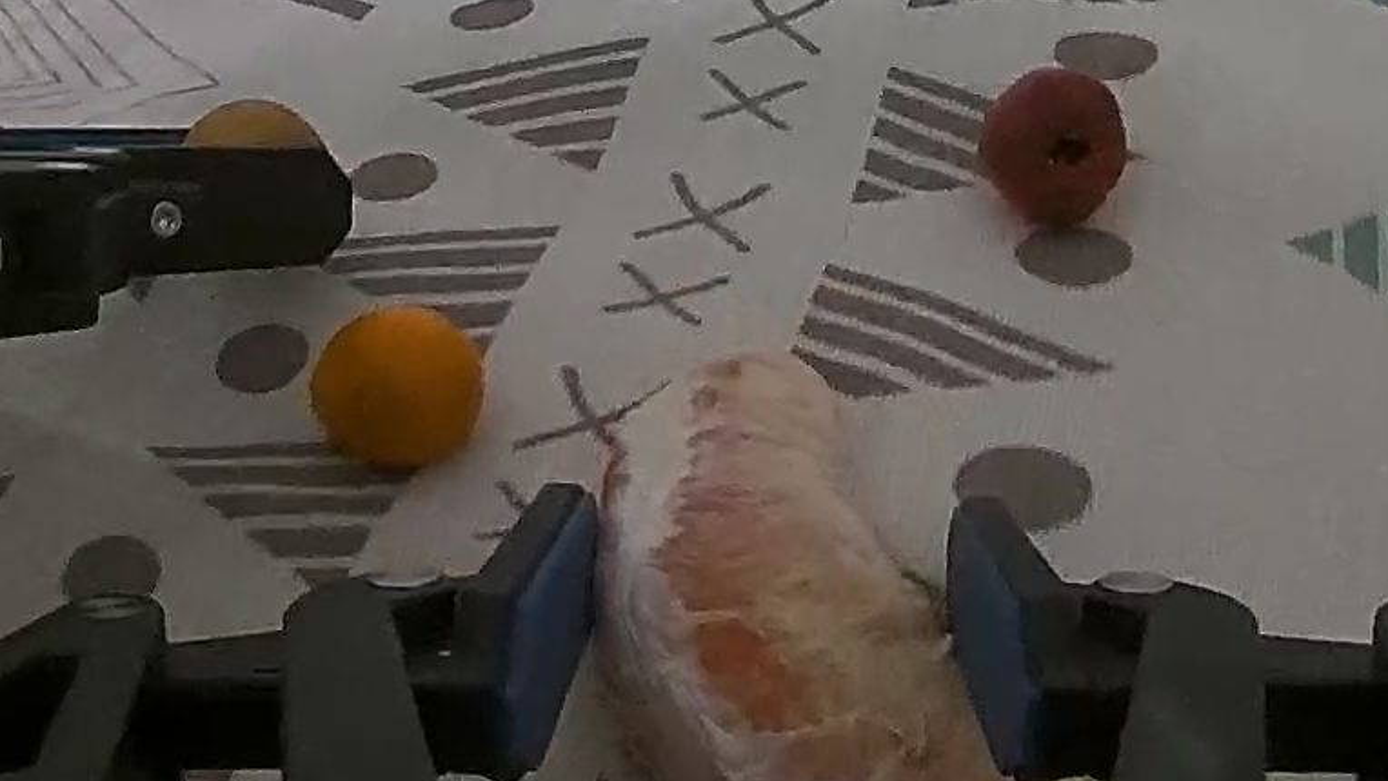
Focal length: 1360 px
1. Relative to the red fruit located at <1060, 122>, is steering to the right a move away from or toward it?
toward
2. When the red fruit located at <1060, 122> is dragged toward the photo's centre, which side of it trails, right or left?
right
